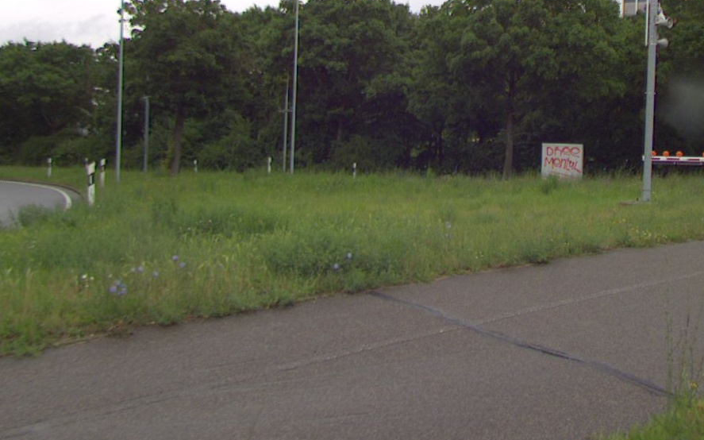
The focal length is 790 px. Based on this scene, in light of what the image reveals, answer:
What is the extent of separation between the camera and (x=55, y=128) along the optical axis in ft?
261

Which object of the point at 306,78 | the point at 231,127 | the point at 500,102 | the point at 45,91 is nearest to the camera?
the point at 500,102

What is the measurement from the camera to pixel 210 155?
55.6 metres

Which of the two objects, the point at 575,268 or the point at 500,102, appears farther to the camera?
the point at 500,102

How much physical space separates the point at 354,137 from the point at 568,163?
50.5 feet

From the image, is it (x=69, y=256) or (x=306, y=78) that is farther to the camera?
(x=306, y=78)

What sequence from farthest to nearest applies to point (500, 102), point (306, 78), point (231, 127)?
point (231, 127) > point (306, 78) > point (500, 102)

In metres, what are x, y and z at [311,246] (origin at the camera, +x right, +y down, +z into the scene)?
(-0.37, 0.23, 7.37)

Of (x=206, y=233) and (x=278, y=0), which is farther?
(x=278, y=0)

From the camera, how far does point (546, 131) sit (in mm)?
50560

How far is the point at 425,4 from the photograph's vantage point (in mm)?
56090

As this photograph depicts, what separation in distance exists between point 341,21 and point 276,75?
22.8 feet

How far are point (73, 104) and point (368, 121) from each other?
3612cm

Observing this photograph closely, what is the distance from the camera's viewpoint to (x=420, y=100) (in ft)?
180

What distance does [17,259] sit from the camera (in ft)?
27.7

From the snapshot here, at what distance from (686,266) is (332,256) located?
157 inches

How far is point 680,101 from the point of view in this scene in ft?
146

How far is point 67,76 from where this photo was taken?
2841 inches

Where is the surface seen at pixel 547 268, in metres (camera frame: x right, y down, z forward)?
(2.03, 0.48, 8.15)

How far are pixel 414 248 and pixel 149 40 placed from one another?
28.0 m

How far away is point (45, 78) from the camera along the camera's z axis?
70.8 meters

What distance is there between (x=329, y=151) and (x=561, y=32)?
18193 mm

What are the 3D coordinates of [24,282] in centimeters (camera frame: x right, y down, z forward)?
(-278, 50, 695)
